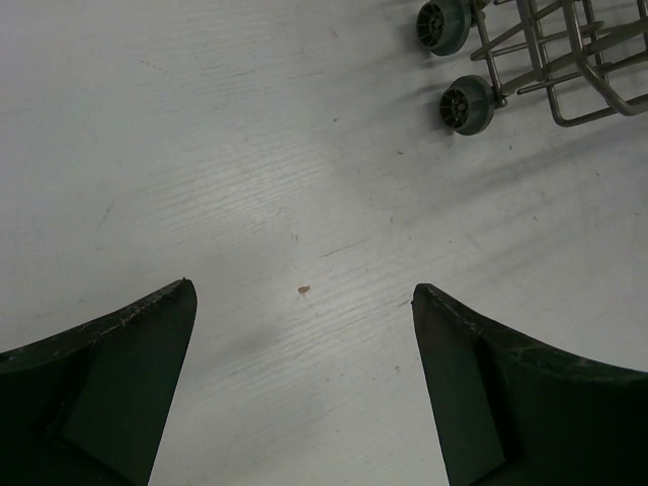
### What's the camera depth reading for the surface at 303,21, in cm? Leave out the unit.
23.0

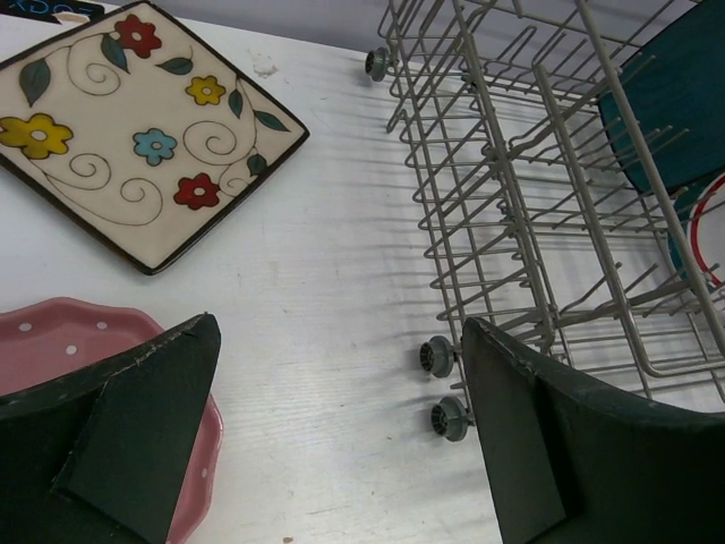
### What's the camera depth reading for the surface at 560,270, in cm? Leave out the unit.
49.4

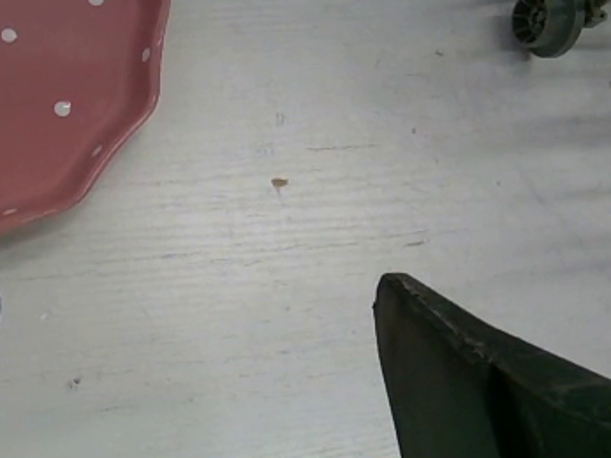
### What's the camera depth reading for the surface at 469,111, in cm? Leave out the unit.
34.1

